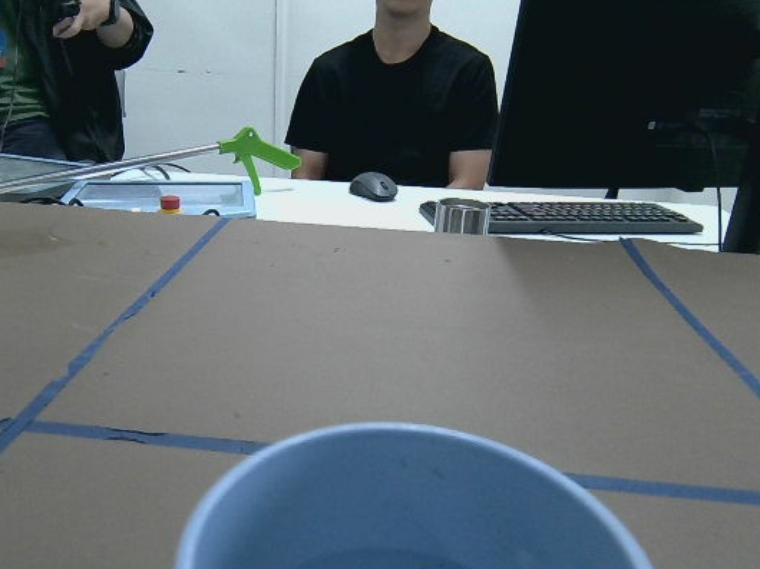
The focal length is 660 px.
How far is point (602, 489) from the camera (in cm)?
30.0
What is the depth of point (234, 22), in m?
2.345
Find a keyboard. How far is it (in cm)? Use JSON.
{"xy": [565, 215], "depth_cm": 109.7}
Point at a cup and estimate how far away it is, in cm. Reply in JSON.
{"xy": [416, 558], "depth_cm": 15.2}
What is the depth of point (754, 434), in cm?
34.7
